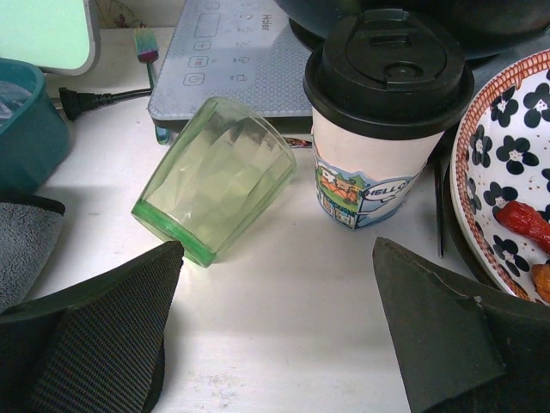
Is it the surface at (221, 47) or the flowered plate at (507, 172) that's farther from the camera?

The more distant is the surface at (221, 47).

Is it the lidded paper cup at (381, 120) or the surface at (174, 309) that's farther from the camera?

The more distant is the surface at (174, 309).

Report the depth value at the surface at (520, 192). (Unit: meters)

Roughly 0.217 m from the viewpoint.

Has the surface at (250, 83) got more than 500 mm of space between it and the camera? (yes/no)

no

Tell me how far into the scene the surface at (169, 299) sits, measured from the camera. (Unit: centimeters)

About 13.6 cm from the camera.

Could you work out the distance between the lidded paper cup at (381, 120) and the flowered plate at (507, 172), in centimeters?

I'd say 12.3 cm.

